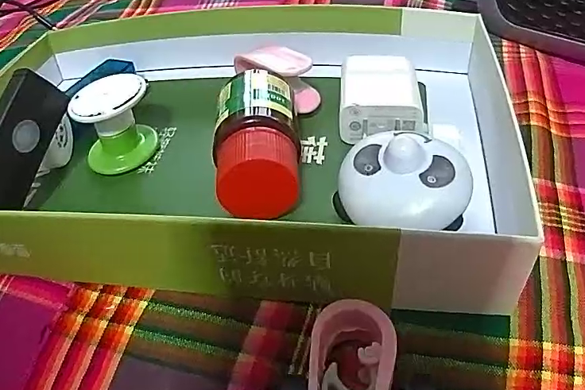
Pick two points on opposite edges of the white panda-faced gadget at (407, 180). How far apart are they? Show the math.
Actual size: about 4.5 cm
Opposite edges: (338, 176), (473, 184)
Size in the image = sqrt((473 - 338)^2 + (184 - 176)^2) = 135 px
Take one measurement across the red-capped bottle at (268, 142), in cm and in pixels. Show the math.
Actual size: about 2.9 cm
Opposite edges: (212, 142), (299, 142)
Size in the image = 299 - 212 = 87 px
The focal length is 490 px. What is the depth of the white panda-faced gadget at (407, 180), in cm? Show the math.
Distance from the camera = focal length * actual size / size in the image = 490 * 4.5 / 135 = 16.3 cm
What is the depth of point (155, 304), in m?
0.147
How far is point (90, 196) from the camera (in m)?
0.177
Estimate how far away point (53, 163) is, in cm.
18.2
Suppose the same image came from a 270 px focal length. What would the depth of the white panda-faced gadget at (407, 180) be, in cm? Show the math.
Distance from the camera = focal length * actual size / size in the image = 270 * 4.5 / 135 = 9.0 cm
